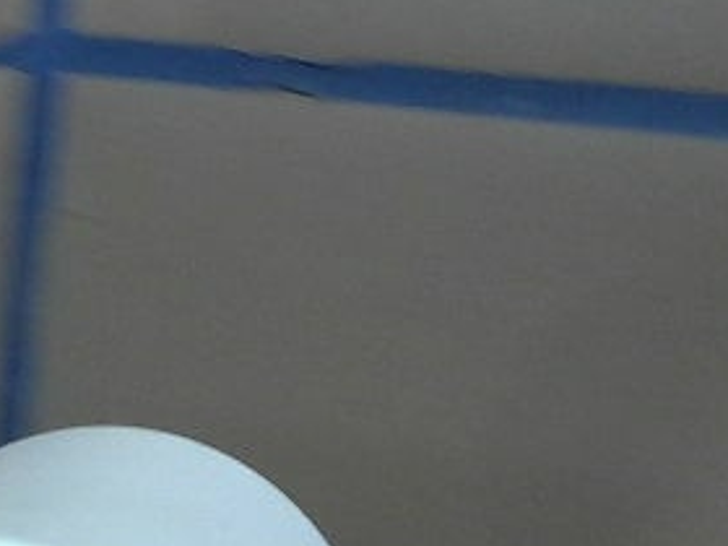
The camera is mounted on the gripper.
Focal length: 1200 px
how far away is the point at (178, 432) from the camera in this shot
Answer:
28.1 centimetres
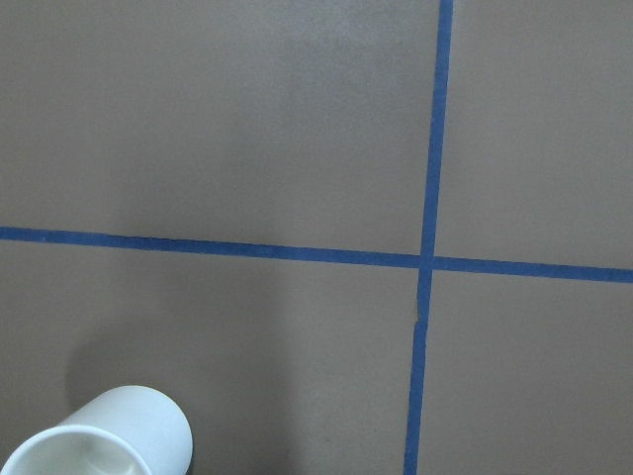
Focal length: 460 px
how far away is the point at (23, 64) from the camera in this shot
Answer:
34.2 centimetres
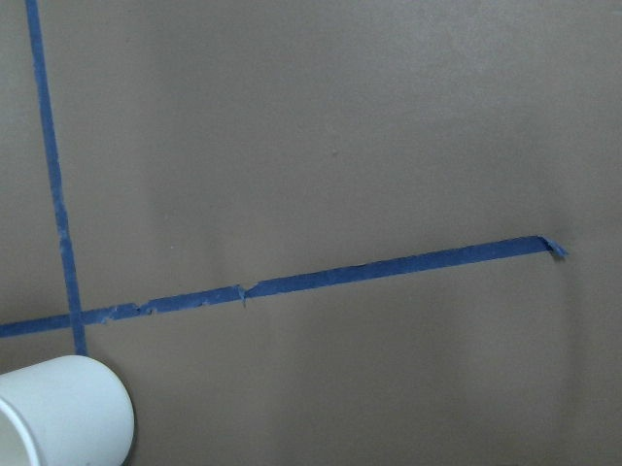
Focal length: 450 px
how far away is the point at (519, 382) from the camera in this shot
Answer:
25.3 centimetres
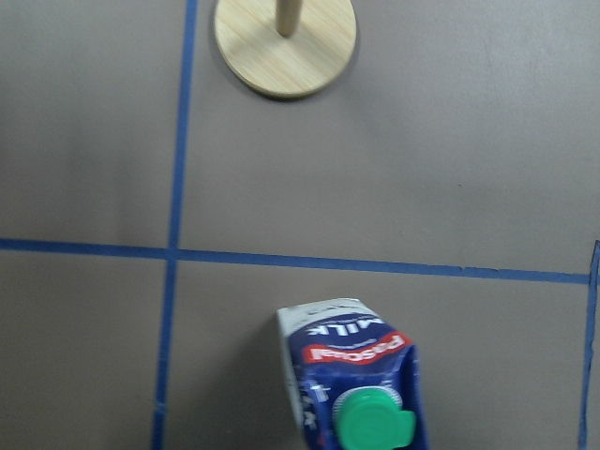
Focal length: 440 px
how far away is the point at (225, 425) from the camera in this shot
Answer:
38.6 centimetres
